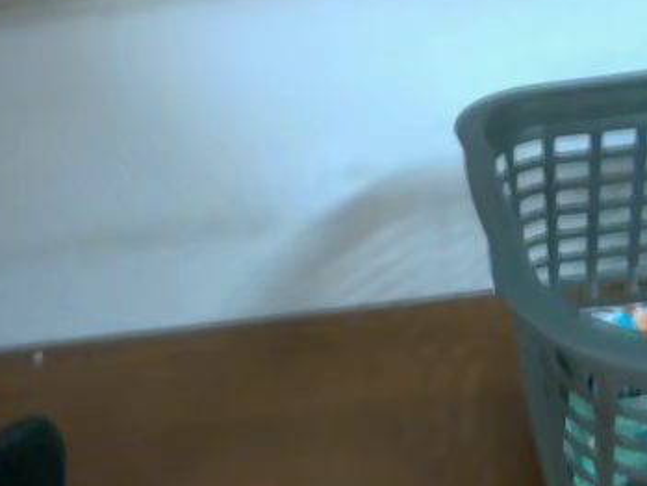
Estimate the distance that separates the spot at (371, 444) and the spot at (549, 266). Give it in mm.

220 mm

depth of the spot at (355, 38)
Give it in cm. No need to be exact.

56 cm

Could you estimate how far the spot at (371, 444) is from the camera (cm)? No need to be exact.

53 cm

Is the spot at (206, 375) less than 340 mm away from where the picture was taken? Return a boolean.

False

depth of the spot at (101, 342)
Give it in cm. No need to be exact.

74 cm

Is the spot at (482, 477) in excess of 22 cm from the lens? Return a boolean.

True

